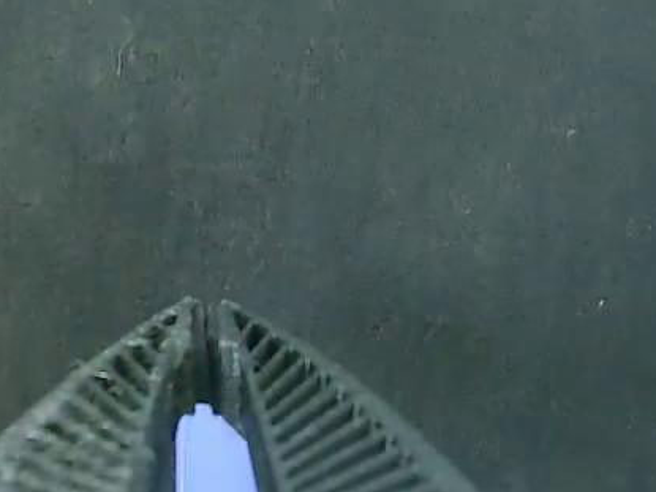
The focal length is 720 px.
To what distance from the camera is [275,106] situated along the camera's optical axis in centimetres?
19.3

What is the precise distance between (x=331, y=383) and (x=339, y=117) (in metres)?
0.10

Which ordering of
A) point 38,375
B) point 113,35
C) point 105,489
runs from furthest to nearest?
point 113,35, point 38,375, point 105,489

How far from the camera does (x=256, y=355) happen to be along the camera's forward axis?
116mm

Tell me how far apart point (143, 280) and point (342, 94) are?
2.92 inches

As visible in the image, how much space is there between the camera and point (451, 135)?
20.0cm

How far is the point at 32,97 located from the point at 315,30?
79 millimetres

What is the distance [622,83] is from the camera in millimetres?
213

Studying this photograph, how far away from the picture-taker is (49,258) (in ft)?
0.56

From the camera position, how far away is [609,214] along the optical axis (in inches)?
7.92

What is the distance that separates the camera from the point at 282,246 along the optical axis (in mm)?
183

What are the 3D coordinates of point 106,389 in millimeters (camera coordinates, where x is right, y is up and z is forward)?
(-32, -21, 103)

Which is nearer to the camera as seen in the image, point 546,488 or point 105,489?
point 105,489

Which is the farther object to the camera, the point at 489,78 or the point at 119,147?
the point at 489,78

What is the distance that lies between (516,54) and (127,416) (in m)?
0.16

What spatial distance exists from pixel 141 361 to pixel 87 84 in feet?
0.33

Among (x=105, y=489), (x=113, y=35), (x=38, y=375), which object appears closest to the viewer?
(x=105, y=489)

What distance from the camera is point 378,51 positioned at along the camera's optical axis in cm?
20.3

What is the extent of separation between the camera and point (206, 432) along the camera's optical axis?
159 millimetres

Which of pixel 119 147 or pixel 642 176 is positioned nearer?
pixel 119 147

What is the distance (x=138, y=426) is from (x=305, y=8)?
0.14 meters

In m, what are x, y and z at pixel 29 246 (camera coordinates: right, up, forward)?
(-0.074, 0.000, 0.172)

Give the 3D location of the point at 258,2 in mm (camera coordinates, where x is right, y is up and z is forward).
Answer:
(-20, 69, 200)
